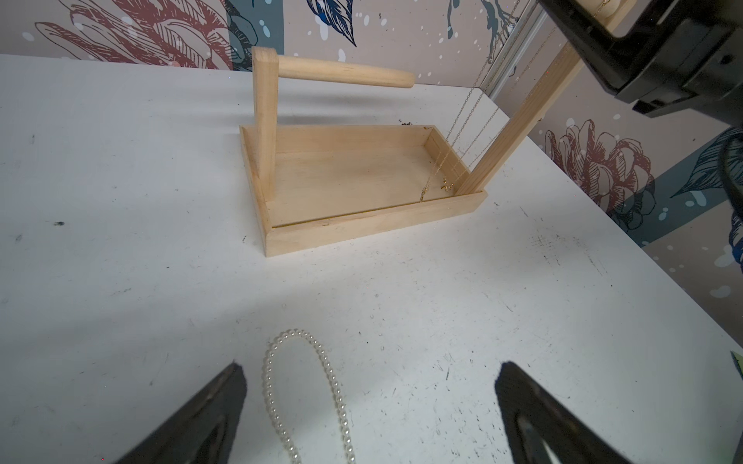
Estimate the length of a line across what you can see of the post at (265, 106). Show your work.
Real span ≈ 14.3 cm
Edges: (264, 47), (269, 200)
Span in pixels = √((269 - 264)² + (200 - 47)²) = 153 px
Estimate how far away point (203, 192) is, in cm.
28.3
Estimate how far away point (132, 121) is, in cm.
30.9
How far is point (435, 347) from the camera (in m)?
0.26
